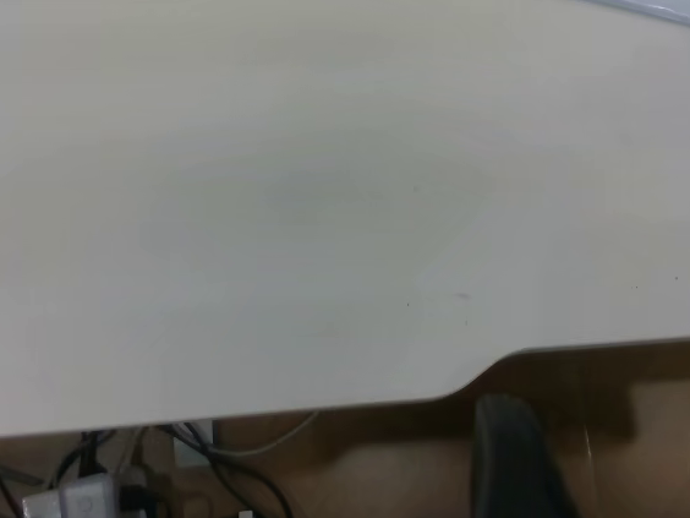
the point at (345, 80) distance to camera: 47.5 cm
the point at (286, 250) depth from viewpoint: 44.4 cm
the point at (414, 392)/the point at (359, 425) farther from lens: The point at (359, 425)
